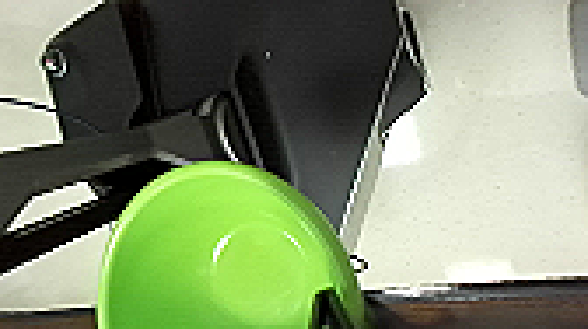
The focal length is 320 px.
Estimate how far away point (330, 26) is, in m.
0.415
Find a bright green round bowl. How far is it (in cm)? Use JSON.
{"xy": [229, 253], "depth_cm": 17.9}
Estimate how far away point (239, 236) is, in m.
0.178
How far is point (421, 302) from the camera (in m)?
0.770
